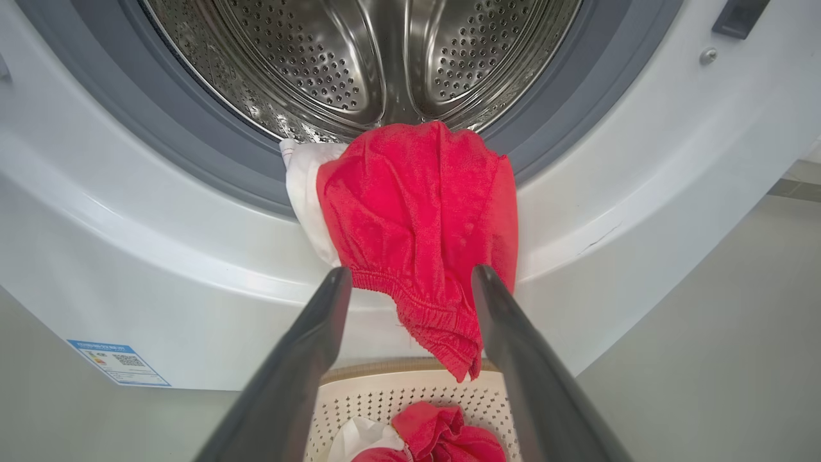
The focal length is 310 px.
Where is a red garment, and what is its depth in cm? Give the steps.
Pixel: (417, 188)
Opposite edges: (380, 291), (503, 156)
Apparent span = √((503 - 380)² + (291 - 156)²) = 183 px
Physical span ≈ 11.1 cm
Depth = focal length × physical span / apparent span = 310 × 11.1 / 183 = 18.8 cm
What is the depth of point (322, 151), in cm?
22.1
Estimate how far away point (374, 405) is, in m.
0.327
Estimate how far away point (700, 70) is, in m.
0.160
